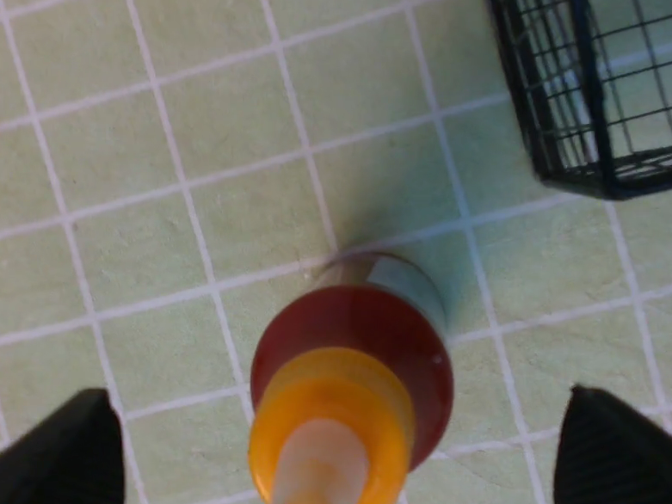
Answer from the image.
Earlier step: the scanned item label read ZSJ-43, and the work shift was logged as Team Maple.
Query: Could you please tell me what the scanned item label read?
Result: ZSJ-43
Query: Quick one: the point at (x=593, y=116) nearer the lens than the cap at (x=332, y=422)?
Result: No
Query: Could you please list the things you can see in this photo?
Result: A dark red bottle-like container with an orange top and a black wire basket are on a pale surface with a grid of lines, with dark gripper fingers at the lower corners.
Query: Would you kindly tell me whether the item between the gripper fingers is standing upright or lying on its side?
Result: Standing upright
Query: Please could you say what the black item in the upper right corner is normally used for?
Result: Holding or storing things
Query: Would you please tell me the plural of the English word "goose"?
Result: Geese
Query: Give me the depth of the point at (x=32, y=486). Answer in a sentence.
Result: In this image, the depth of the point at (x=32, y=486) is roughly 8.6 cm.
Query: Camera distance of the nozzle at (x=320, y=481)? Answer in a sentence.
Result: From the viewpoint of this photo, the nozzle at (x=320, y=481) is 12.1 cm away.
